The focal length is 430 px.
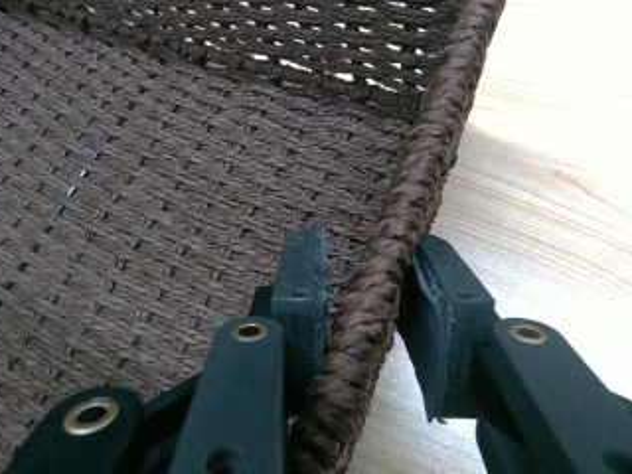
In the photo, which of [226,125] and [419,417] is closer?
[419,417]

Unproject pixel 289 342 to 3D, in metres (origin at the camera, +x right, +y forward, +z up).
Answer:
(-0.005, 0.076, -0.019)

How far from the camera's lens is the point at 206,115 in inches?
9.14

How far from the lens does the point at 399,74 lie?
0.662ft

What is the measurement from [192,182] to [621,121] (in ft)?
0.704

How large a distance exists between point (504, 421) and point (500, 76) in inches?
8.45

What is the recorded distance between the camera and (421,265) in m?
0.089

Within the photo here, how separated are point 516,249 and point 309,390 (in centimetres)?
14.9

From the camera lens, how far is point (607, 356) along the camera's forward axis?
6.60 inches

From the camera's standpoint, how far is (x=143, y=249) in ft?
0.679

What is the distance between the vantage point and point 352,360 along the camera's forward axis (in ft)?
0.248

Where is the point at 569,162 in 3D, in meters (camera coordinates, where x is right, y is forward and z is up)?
(0.122, 0.203, 0.036)

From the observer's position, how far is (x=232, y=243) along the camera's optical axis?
0.200 meters

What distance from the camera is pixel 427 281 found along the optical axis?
84 mm

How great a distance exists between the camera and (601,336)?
17.1cm

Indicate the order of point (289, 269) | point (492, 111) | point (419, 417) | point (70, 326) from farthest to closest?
1. point (492, 111)
2. point (70, 326)
3. point (419, 417)
4. point (289, 269)

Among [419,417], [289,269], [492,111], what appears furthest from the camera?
[492,111]

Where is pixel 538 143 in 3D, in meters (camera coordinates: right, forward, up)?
(0.110, 0.209, 0.047)

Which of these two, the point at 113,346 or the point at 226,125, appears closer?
the point at 113,346

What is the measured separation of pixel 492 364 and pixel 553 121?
0.190 metres

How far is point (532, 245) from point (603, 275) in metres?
0.030

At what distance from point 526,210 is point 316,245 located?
0.140m

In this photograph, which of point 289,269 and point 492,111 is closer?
point 289,269
